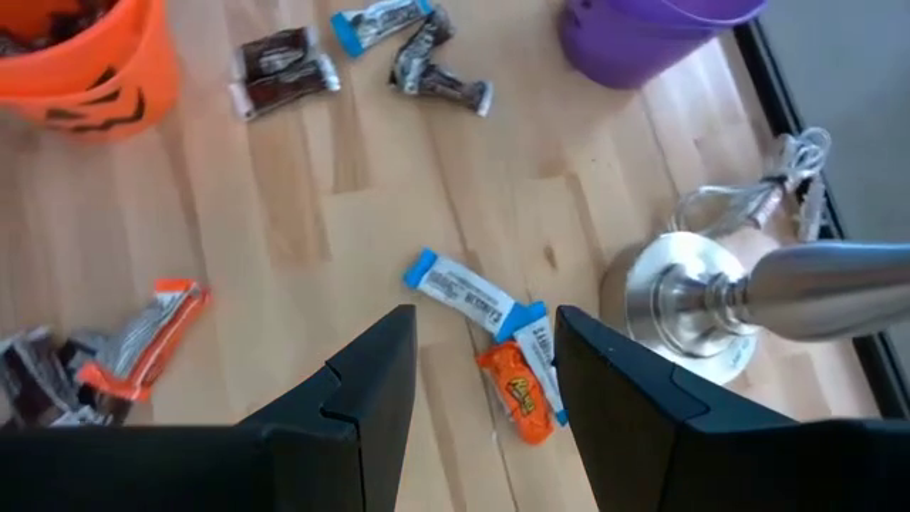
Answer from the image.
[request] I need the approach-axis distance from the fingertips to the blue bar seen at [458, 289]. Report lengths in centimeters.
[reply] About 21.7 centimeters.
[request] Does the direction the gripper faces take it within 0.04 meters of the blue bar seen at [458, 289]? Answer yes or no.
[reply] No.
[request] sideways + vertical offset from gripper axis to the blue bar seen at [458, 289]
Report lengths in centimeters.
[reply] Left by 0.7 centimeters / down by 9.0 centimeters.
